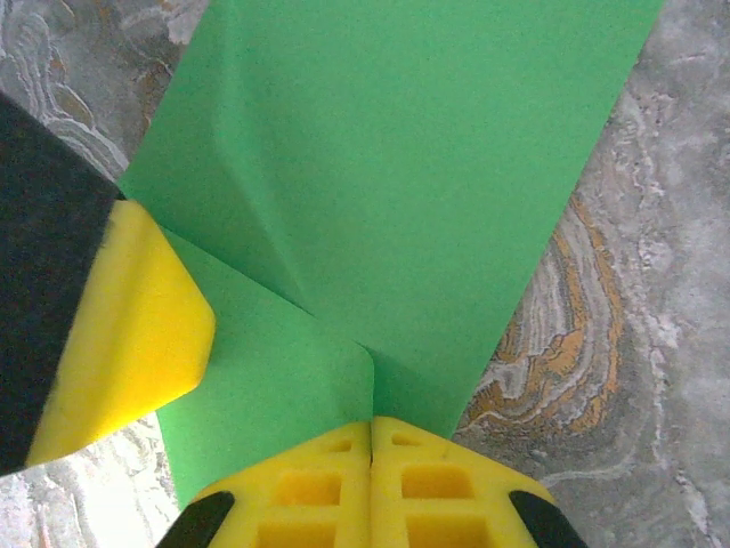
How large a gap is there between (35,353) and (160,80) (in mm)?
85

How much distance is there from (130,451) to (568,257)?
0.362ft

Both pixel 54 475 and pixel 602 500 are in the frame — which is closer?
pixel 602 500

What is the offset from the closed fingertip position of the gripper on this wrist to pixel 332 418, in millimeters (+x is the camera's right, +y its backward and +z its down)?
(-8, -2, -5)

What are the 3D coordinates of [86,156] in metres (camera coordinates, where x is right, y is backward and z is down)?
(-0.073, -0.115, -0.031)

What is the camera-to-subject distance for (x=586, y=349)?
0.090 meters

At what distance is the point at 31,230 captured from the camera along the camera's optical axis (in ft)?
0.176

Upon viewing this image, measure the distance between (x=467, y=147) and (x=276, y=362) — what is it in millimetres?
63

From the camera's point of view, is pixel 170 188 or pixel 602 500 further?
pixel 170 188

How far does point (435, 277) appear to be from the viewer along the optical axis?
96 mm

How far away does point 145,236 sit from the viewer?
0.207ft

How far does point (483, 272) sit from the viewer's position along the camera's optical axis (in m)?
0.094

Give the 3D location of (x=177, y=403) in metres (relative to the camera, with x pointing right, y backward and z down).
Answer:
(-0.044, -0.103, 0.030)

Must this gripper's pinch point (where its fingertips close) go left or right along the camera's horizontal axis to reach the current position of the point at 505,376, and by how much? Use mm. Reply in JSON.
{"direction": "right", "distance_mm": 28}

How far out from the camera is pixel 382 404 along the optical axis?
0.095m

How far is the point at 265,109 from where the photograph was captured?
4.16 inches

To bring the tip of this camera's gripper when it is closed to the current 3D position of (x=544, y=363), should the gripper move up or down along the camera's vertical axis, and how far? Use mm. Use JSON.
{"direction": "up", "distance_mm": 17}

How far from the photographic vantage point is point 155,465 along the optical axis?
10.5 cm

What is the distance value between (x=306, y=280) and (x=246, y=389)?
1.09 inches

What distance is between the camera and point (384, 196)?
0.323ft

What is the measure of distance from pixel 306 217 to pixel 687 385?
0.281ft

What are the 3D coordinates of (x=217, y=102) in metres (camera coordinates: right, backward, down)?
(-0.036, -0.108, -0.042)

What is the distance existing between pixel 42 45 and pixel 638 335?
0.538ft

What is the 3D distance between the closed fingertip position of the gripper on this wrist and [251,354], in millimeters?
33
